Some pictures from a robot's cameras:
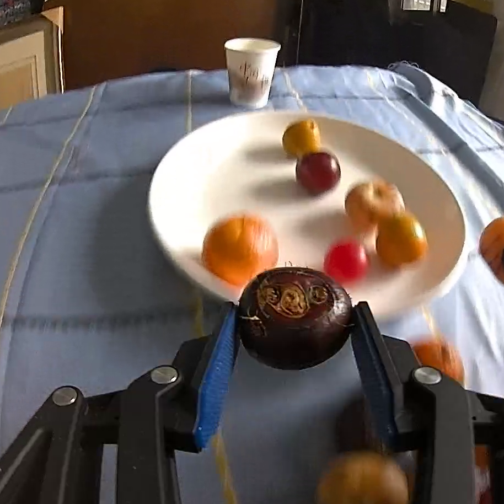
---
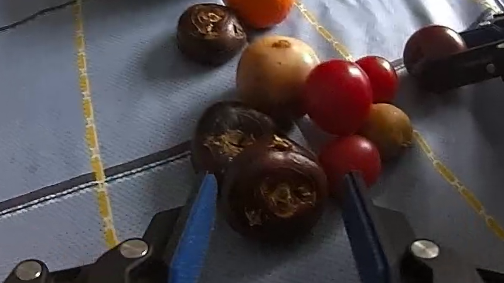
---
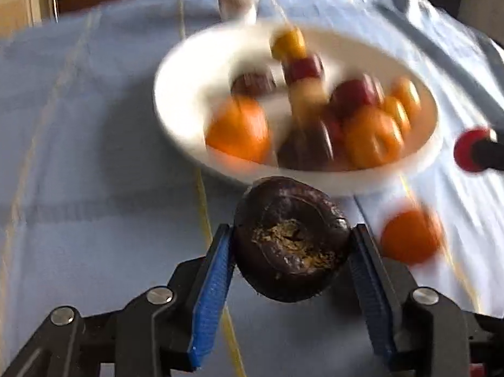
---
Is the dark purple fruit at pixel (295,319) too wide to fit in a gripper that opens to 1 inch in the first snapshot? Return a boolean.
True

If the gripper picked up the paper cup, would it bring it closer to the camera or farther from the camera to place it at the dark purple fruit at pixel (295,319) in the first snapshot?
Closer.

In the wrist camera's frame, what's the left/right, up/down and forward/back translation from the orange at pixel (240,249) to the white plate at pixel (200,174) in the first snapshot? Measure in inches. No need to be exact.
2 inches to the left, then 2 inches up, then 4 inches forward.

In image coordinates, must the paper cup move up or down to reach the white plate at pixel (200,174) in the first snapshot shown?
Down.

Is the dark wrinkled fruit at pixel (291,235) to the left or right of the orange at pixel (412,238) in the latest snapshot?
Left.

